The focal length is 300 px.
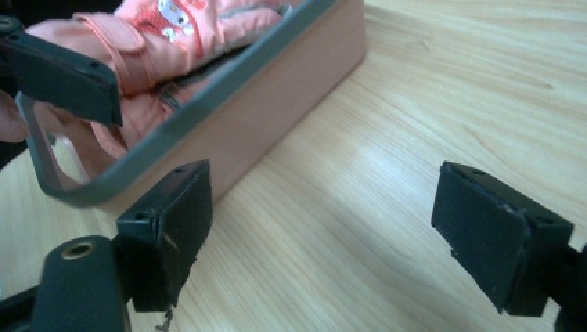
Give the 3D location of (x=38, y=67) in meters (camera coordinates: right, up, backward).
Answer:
(-0.092, 0.035, -0.107)

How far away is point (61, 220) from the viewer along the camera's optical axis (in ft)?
0.926

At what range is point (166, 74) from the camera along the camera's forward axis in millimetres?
208

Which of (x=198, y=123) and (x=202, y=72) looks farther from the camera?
(x=202, y=72)

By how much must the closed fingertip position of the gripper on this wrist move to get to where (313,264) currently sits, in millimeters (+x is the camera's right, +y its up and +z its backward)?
(4, -56, -77)

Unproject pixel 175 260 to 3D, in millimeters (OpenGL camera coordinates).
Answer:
(-27, -22, -70)

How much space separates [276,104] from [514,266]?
18.0 cm

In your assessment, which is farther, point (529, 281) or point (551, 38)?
point (551, 38)

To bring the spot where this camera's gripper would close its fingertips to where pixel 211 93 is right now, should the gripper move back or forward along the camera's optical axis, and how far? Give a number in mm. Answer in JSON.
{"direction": "forward", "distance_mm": 61}

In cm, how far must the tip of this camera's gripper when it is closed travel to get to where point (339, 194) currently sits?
10.1

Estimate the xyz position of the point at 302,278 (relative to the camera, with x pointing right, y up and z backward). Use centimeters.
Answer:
(0.6, -7.0, -18.7)

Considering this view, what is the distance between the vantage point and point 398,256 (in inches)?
6.96

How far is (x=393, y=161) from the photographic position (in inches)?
8.28

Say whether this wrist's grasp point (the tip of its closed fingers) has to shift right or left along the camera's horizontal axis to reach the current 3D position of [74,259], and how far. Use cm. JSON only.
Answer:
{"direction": "left", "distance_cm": 5.1}

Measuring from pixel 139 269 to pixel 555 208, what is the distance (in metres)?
0.204

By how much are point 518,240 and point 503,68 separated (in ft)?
0.693

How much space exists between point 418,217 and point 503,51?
15.4cm

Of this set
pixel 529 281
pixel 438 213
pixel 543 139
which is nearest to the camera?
pixel 529 281

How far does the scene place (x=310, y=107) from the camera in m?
0.253

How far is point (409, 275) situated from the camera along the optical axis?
16.9cm

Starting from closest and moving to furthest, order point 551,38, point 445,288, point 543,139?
point 445,288, point 543,139, point 551,38

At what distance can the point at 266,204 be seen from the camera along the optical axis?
224mm

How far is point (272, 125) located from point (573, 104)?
0.656 ft

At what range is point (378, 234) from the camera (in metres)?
0.187

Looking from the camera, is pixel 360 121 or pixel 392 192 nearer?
pixel 392 192

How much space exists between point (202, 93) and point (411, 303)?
164 mm

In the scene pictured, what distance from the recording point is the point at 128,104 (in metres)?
0.201
